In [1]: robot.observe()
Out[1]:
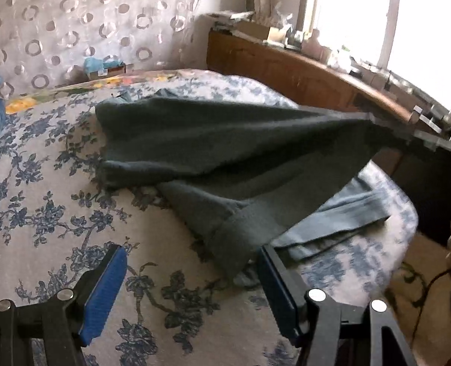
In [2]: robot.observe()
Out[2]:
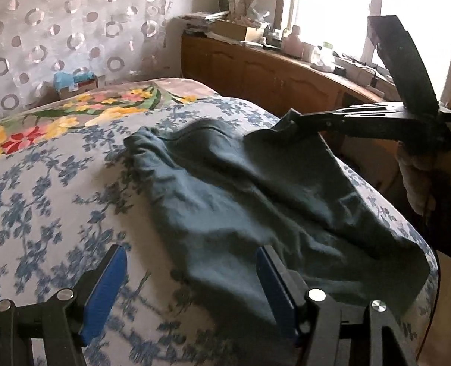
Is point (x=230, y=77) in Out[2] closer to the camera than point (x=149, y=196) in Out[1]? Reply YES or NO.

NO.

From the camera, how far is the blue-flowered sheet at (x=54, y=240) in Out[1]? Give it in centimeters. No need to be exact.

13 cm.

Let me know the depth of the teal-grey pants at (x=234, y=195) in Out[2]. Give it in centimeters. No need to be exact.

21 cm.

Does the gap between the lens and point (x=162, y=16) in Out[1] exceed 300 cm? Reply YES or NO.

NO.

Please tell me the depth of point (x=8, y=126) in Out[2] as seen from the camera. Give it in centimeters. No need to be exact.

65 cm.

